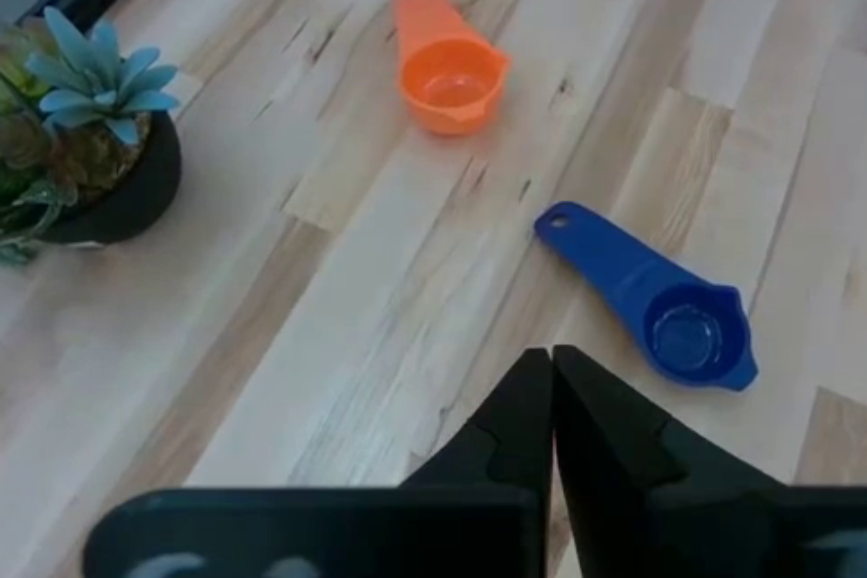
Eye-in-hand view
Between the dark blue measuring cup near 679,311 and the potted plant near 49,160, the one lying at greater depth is the dark blue measuring cup.
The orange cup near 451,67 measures 5.8cm across.
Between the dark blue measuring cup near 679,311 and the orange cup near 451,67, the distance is 19.6cm.
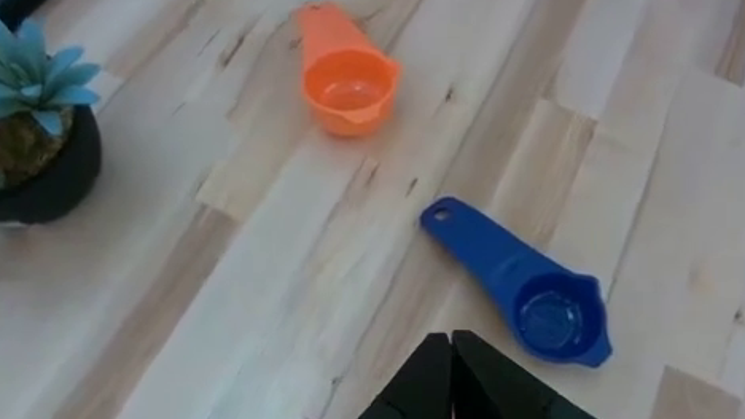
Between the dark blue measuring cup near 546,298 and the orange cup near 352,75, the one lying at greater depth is the orange cup.
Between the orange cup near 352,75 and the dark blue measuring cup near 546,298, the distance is 19.5cm.
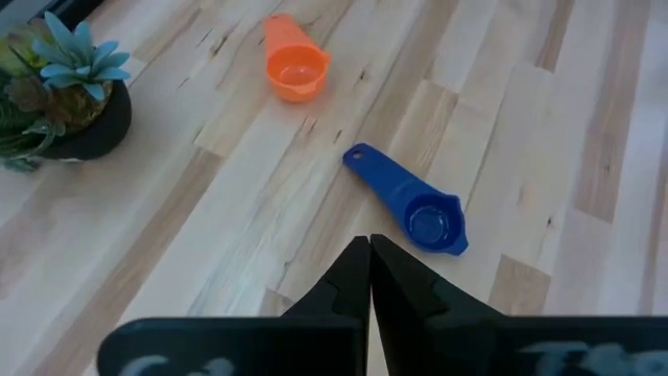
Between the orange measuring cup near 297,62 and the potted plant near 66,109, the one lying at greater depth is the orange measuring cup.
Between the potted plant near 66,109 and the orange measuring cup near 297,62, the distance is 20.0cm.
